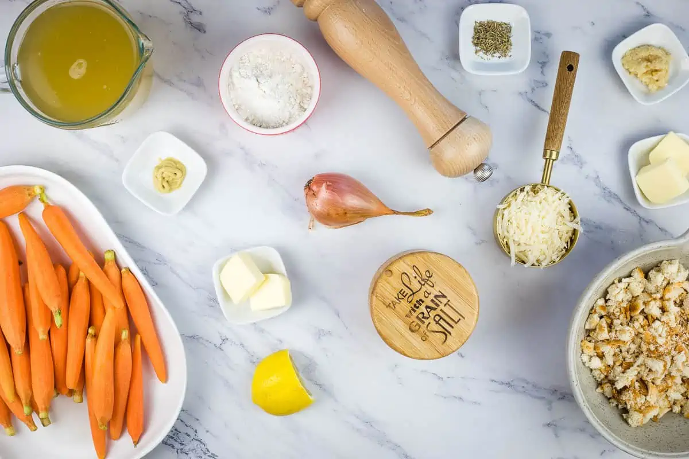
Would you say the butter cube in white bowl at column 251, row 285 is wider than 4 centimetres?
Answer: yes
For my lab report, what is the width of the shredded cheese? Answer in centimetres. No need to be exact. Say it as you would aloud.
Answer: seven centimetres
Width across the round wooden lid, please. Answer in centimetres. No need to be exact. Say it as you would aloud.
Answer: nine centimetres
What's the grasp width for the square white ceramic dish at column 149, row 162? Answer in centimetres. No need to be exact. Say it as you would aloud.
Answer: seven centimetres
